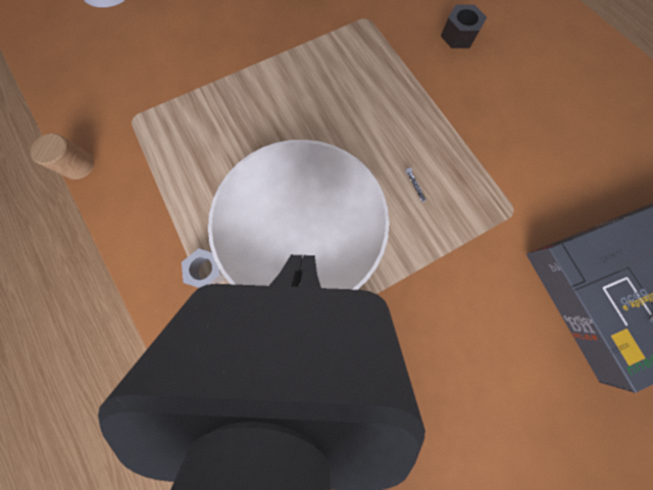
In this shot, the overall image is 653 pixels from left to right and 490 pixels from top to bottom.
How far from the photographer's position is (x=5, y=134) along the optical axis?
1.132 meters

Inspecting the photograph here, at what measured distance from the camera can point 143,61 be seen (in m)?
0.293

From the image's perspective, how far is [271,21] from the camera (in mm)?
307

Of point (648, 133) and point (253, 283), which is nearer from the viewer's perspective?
point (253, 283)

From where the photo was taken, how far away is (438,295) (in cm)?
23.2

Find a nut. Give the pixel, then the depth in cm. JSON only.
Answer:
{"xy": [194, 266], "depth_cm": 22.8}

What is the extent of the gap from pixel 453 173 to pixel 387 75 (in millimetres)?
140

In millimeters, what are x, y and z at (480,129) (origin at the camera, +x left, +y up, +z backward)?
(-169, 127, -273)

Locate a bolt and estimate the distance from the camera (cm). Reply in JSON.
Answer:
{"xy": [414, 184], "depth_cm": 25.1}

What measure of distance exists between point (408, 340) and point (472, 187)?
16.8cm

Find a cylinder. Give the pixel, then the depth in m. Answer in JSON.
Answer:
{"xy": [62, 156], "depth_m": 0.232}

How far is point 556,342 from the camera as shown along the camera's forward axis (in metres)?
0.223

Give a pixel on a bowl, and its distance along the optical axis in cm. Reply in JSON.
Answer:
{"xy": [299, 215], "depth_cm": 24.5}

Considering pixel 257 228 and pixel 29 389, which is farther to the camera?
pixel 29 389

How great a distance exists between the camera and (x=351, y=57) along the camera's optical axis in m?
0.294

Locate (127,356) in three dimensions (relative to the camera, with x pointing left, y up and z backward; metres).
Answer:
(0.738, -0.413, -0.919)

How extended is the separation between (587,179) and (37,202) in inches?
67.14

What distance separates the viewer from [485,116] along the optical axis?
0.276 m

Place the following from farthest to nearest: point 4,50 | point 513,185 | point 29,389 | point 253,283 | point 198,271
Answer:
point 29,389 > point 4,50 > point 513,185 > point 198,271 > point 253,283

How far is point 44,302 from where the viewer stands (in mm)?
963

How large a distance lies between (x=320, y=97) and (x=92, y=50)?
282mm
